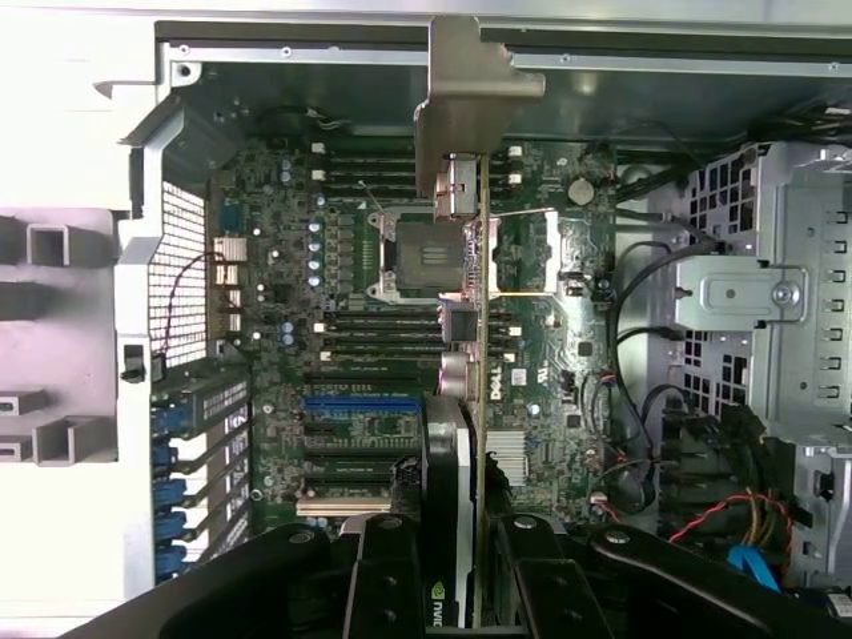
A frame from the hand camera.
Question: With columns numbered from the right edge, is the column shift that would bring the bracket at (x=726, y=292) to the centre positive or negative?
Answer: positive

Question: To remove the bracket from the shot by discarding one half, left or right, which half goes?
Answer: right

